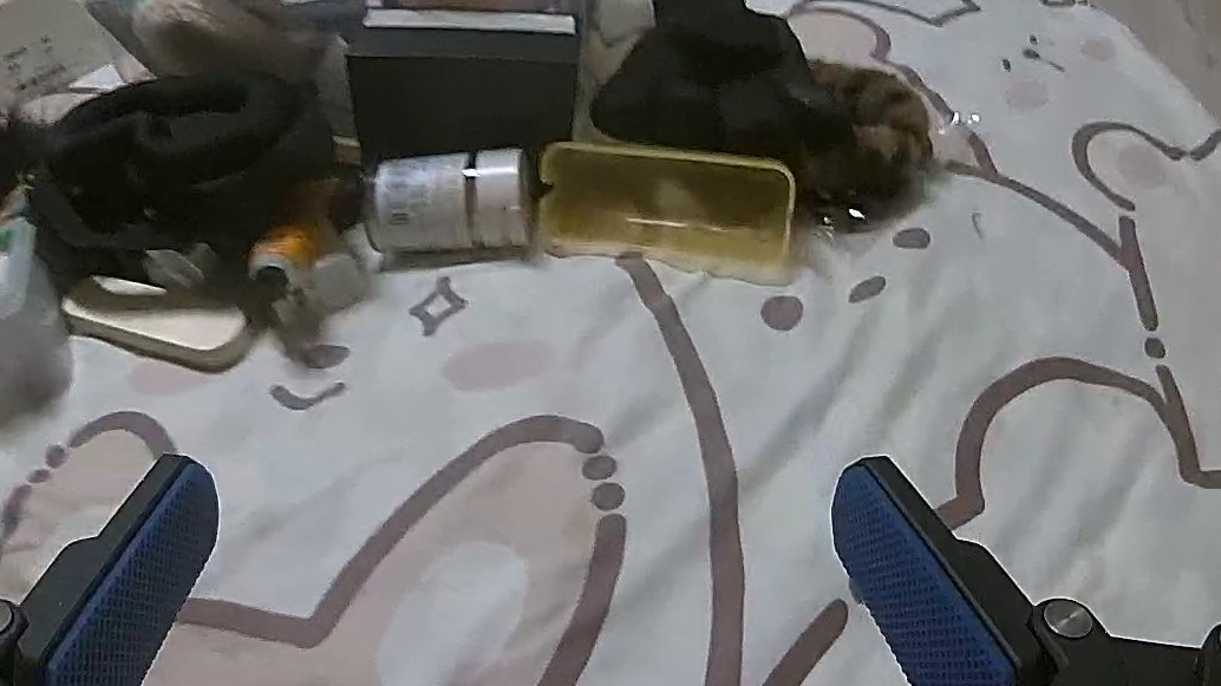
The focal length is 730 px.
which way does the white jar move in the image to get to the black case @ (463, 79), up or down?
up
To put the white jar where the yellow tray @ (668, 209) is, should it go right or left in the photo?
right
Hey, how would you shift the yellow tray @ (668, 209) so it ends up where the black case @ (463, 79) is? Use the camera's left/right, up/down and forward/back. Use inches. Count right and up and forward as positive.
(-4.0, 2.4, -0.5)
